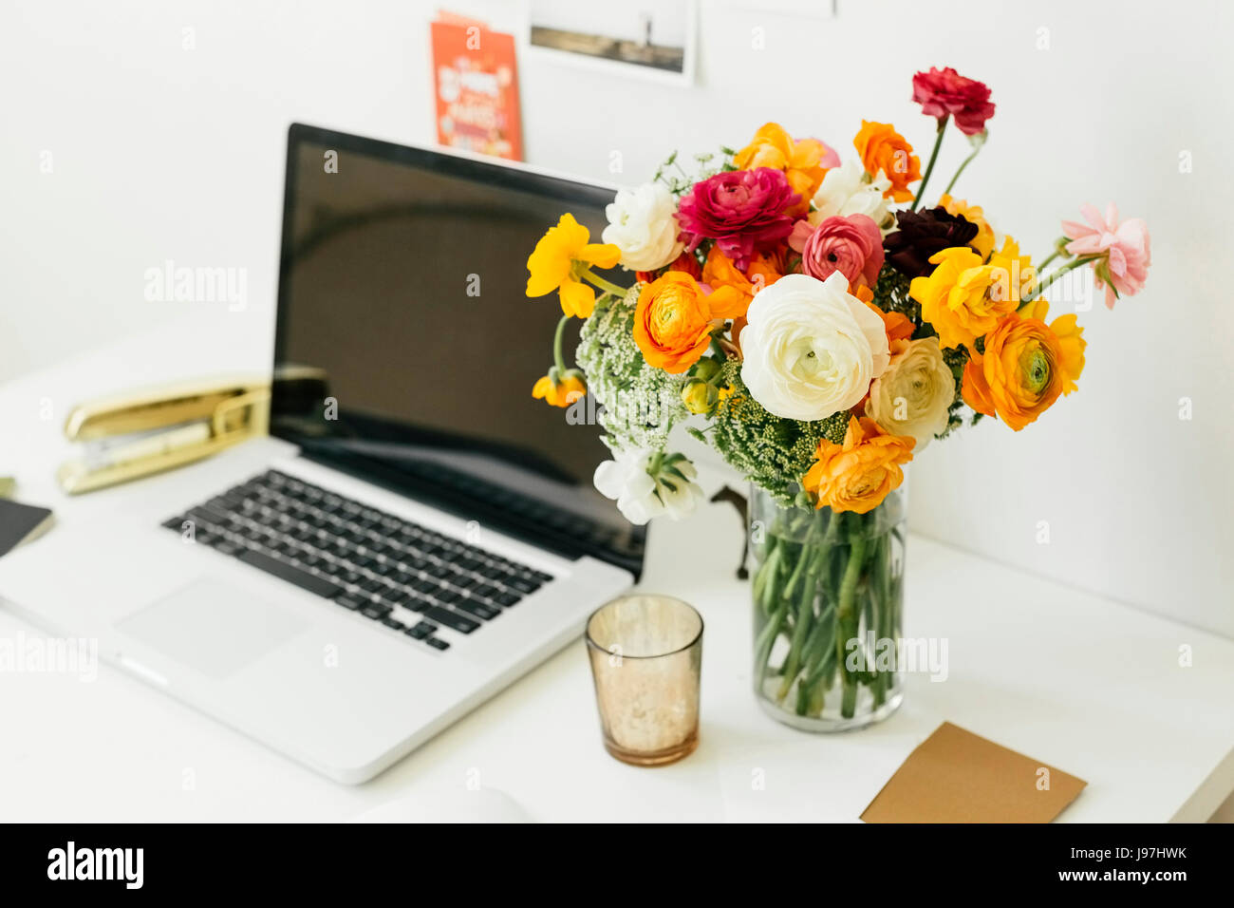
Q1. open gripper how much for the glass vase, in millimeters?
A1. 75

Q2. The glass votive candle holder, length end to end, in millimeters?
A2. 87

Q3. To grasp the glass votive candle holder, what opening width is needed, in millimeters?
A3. 53

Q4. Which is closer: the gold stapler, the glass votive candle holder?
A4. glass votive candle holder

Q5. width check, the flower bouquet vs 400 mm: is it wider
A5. no

